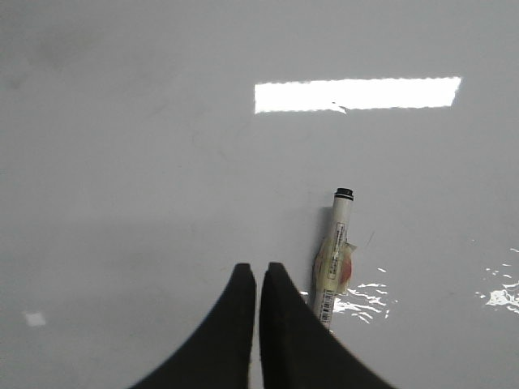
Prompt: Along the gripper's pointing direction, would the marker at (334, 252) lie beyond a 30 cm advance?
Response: no

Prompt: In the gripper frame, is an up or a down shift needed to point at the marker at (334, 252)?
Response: down

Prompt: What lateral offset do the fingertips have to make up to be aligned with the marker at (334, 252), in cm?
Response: right by 6.1 cm

